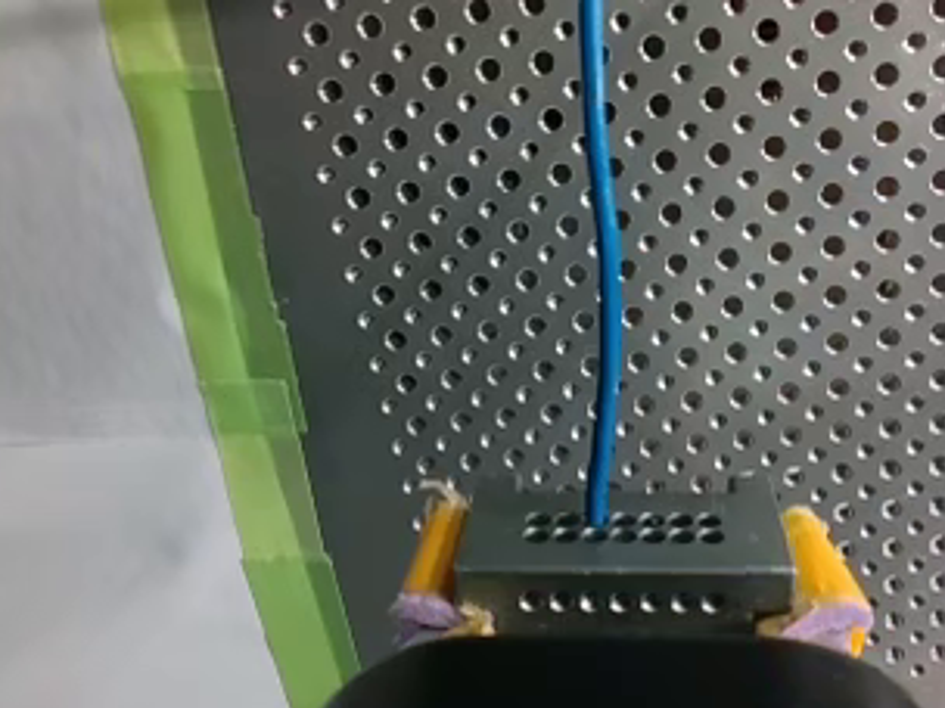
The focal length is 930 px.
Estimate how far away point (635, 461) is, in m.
0.406
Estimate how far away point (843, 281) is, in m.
0.364
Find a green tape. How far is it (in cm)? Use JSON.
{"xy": [163, 48], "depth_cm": 34.8}
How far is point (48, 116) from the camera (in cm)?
36.7
